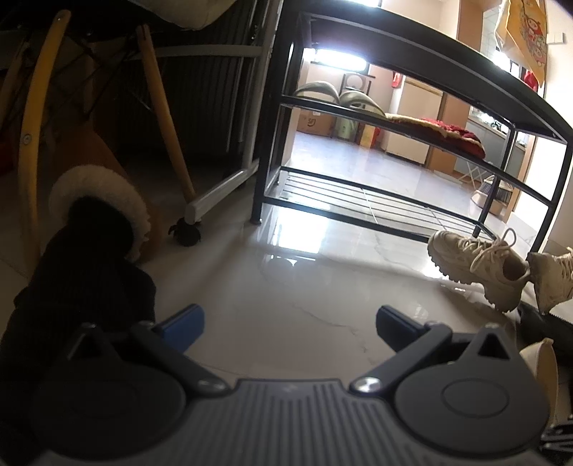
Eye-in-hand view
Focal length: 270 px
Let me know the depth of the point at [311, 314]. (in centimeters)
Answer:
34.8 centimeters
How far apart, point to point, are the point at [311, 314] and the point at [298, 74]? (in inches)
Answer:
25.2 inches
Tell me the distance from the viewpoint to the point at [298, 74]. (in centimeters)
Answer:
63.9 centimeters
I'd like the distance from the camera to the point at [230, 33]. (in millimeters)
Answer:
479 millimeters
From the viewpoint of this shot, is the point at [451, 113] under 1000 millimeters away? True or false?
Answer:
false
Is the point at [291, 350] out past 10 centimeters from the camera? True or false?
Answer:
true
